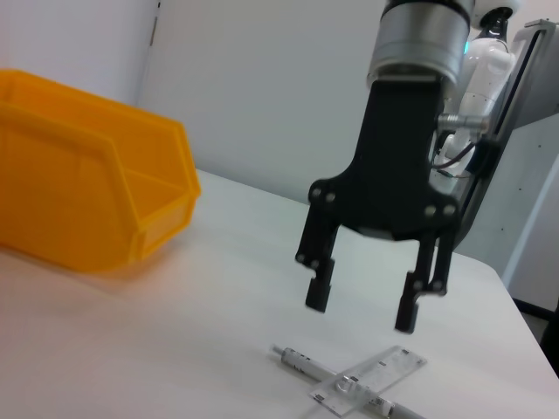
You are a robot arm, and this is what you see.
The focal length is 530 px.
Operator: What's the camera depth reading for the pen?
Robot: About 39.2 centimetres
